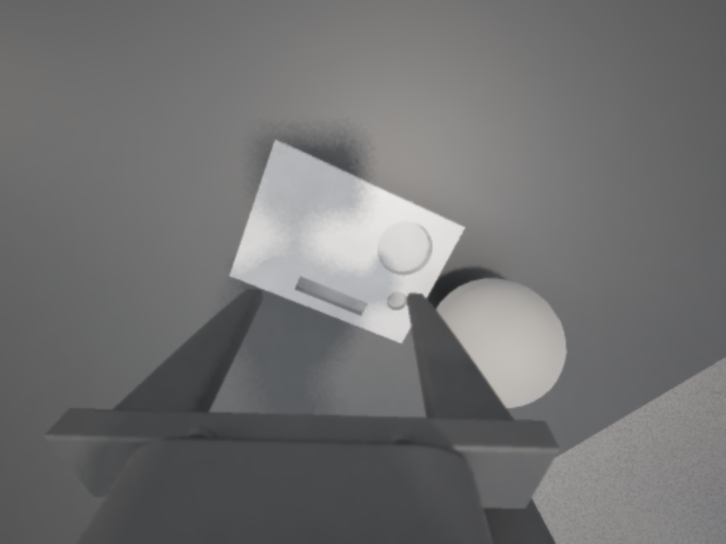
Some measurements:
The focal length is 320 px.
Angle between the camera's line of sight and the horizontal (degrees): 72°
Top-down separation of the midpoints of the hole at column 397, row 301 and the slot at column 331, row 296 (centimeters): 3.7 centimeters
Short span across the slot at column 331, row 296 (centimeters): 0.9 centimeters
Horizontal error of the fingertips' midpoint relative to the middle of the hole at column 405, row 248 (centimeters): 3.3 centimeters
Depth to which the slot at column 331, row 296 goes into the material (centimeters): 0.6 centimeters
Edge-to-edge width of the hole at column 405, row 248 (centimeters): 3.0 centimeters
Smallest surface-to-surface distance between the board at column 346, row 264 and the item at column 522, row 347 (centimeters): 0.8 centimeters
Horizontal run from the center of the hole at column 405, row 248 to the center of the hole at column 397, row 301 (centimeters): 3.0 centimeters
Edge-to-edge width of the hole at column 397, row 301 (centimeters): 1.2 centimeters
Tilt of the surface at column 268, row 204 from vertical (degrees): 90°
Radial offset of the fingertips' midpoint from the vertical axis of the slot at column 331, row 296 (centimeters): 2.7 centimeters
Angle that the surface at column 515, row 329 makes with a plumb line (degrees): 52°
